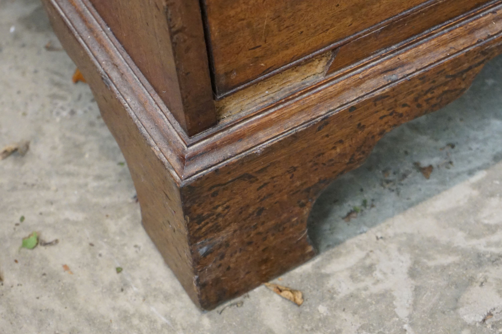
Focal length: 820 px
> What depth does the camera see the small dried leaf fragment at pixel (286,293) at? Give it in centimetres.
61.7 cm
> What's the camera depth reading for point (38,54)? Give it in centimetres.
78.4 cm
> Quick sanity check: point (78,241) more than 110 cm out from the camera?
no
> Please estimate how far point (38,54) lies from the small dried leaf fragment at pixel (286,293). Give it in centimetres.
35.0 cm
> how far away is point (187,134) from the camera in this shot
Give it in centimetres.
49.9 cm
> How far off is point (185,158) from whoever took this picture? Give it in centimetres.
49.5 cm
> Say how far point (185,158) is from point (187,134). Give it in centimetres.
1.5 cm
